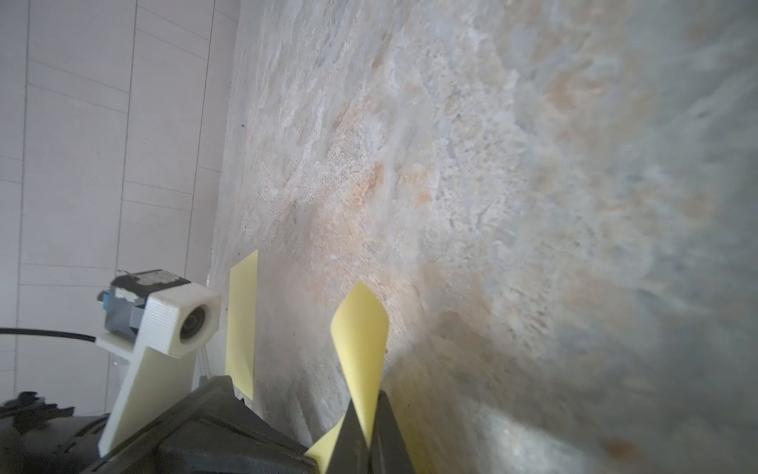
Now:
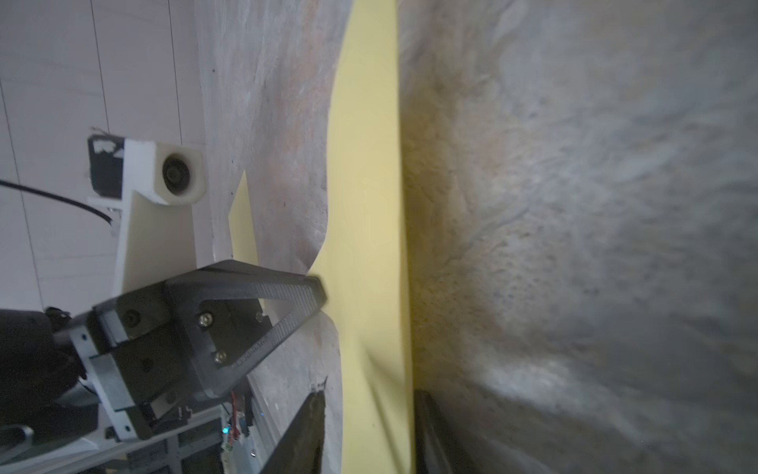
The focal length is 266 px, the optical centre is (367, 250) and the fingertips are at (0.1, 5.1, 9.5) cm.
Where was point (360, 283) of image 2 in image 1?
out of view
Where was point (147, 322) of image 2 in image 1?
out of view
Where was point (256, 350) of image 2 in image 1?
out of view
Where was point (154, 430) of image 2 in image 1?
out of view
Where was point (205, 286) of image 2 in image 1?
[199, 457]
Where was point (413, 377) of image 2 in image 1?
out of view
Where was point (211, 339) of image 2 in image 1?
out of view
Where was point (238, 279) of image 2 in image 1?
[234, 451]
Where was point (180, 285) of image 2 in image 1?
[174, 455]
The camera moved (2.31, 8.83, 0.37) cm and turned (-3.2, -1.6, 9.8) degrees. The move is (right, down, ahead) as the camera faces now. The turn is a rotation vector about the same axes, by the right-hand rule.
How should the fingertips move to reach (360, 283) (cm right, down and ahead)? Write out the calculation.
Same point in image 1: out of view, so can't triangulate
Depth by eye ≈ 11.5 cm
Right of the camera = (x - centre x) × depth / focal length = (360 - 367) × 11.5 / 266 = -0.3 cm
Down from the camera = (y - centre y) × depth / focal length = (283 - 250) × 11.5 / 266 = 1.4 cm
From the fingertips = (right, down, depth) - fingertips = (-0.3, 1.4, 11.5) - (0.1, 5.1, 9.5) = (-0.4, -3.7, 2.0) cm
Between the fingers? no
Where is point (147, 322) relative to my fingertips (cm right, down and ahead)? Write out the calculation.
Same point in image 1: out of view, so can't triangulate
Depth by eye ≈ 13.3 cm
Right of the camera ≈ -11.0 cm
Down from the camera ≈ 3.3 cm
From the fingertips = (right, down, depth) - fingertips = (-11.0, 3.3, 13.3) - (0.1, 5.1, 9.5) = (-11.1, -1.8, 3.8) cm
Between the fingers? no
